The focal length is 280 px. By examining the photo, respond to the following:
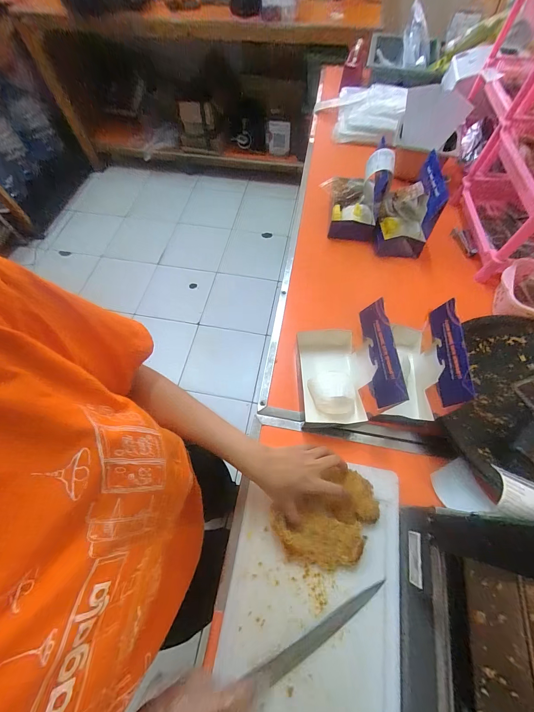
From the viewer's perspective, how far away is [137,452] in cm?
22.4

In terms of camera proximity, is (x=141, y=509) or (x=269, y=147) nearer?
(x=141, y=509)

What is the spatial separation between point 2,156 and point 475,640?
9.392 feet

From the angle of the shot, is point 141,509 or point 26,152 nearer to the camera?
point 141,509

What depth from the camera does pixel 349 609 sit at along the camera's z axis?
1.331 ft

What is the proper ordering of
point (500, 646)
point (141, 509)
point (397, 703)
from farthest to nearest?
point (397, 703) > point (500, 646) > point (141, 509)

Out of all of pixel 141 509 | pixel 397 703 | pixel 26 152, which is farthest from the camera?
pixel 26 152

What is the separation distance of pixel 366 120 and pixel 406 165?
35.7 centimetres

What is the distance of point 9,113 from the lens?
1.65 meters

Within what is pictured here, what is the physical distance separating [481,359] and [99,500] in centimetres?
66.2

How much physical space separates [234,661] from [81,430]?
0.42 metres

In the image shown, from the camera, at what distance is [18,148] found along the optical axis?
1.73 meters

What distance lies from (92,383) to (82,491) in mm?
77

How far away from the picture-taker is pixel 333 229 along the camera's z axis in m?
0.74

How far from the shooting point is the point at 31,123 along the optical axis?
5.431 feet

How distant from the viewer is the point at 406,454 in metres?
0.51

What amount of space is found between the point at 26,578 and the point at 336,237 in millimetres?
803

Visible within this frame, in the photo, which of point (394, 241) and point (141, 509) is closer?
point (141, 509)

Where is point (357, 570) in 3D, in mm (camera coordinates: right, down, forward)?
(136, 323, 424)

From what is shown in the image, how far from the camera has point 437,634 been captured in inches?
13.15

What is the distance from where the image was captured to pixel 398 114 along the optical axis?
95.8cm

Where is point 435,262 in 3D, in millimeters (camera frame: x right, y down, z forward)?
(458, -255, 766)

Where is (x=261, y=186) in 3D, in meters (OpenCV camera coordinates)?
(-0.043, -1.424, 2.368)
